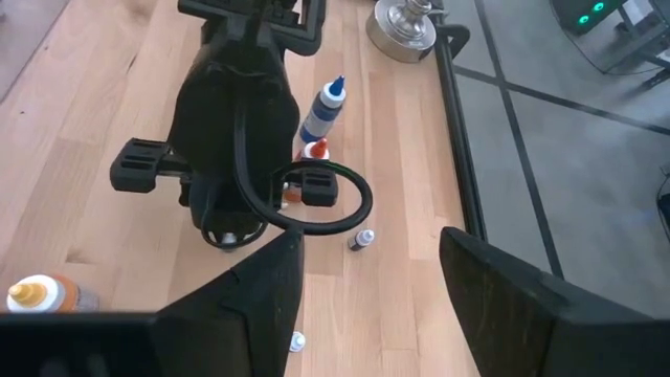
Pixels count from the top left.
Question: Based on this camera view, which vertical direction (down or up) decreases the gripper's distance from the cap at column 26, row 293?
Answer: down

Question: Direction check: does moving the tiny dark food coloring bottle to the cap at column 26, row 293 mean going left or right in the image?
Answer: left

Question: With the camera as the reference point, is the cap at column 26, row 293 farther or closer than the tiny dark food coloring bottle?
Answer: closer

